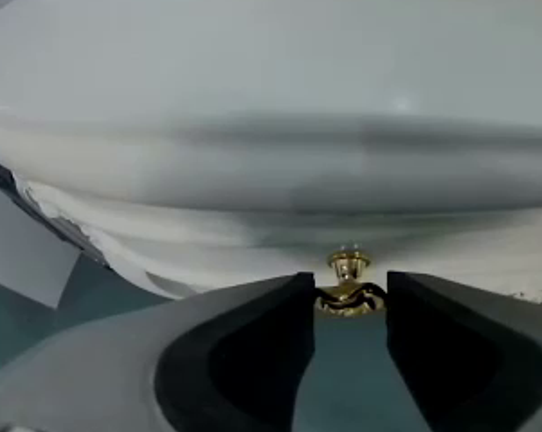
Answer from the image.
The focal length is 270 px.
Under 10 in from the camera, the spot at pixel column 289, row 242?
Yes.

At what distance from the camera does the spot at pixel column 283, row 184 appear, in inches? No need to be exact. Leave out the unit.
4

Now find how far the spot at pixel column 301, row 191 is from the spot at pixel column 289, row 242. (Unit: inches) No need to be exact. Leave out the unit.
1

